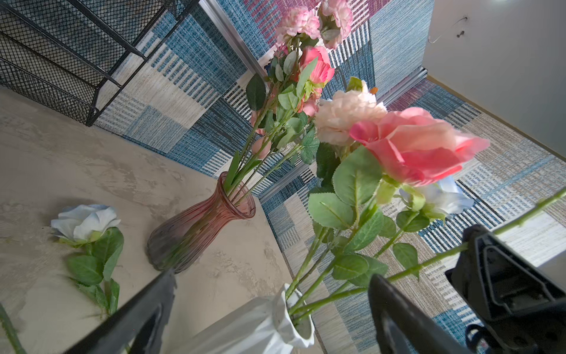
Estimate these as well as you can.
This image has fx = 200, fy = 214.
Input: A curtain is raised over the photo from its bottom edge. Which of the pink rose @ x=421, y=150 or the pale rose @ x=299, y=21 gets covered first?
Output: the pink rose
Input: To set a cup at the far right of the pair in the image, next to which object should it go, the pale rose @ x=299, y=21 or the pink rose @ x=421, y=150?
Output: the pink rose
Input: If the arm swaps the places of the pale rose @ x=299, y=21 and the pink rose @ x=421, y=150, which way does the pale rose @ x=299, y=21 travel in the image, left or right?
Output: right
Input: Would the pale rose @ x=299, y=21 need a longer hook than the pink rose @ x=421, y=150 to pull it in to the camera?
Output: yes
